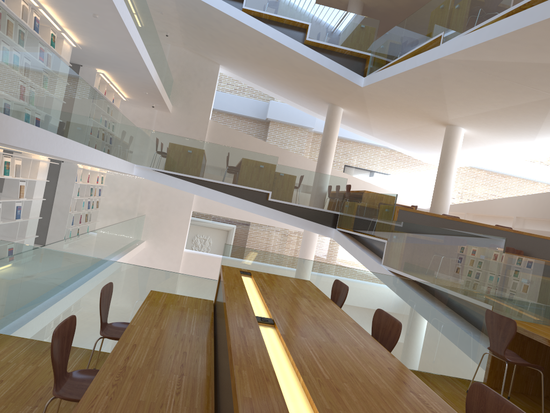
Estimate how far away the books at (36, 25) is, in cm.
674.6
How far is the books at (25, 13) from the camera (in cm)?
632.9
